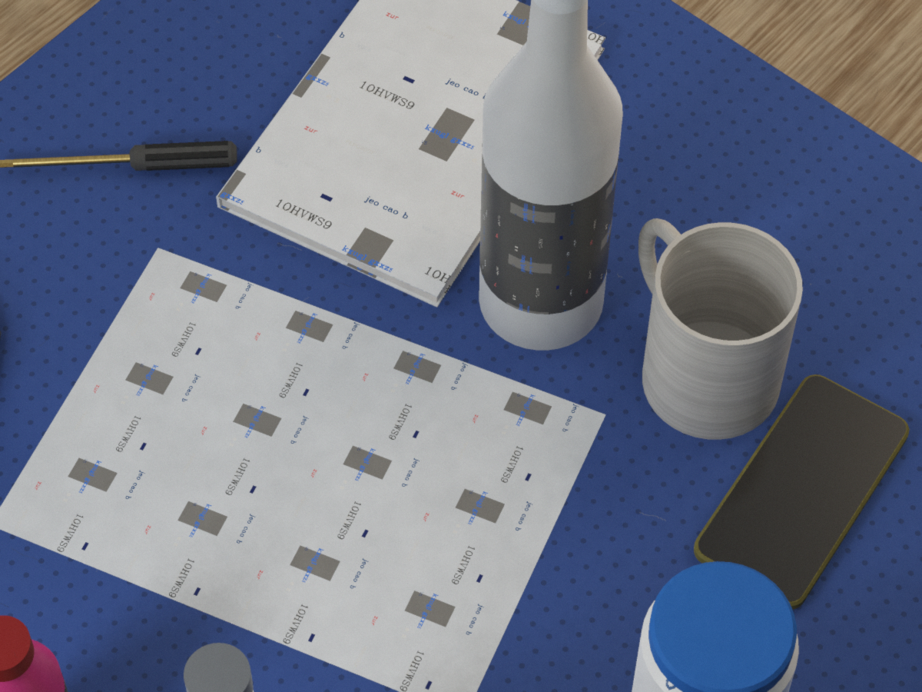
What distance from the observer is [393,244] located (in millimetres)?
1462

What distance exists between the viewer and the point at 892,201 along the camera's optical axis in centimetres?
149.5

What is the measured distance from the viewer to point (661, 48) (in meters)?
1.560

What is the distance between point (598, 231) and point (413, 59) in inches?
9.71

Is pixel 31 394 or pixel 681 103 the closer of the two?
pixel 31 394

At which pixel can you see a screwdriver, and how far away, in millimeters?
(150, 157), 1491 millimeters

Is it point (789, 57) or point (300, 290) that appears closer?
point (300, 290)

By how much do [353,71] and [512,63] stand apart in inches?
10.99

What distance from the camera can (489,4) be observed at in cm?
156.3

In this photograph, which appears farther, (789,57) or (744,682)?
(789,57)

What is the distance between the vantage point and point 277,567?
1.358 m

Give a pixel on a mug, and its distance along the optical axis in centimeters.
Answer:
[721,304], 142.5 centimeters

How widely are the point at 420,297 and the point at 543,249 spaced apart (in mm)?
133

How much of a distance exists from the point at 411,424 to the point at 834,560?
257 mm

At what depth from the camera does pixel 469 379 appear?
1.425 meters

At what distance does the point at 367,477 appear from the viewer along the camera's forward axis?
1.389 m

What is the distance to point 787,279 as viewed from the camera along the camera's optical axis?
1359 millimetres

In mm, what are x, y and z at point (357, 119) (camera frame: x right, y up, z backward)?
(-65, 143, -1512)

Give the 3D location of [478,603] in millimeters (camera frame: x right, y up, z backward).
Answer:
(10, -145, -1346)
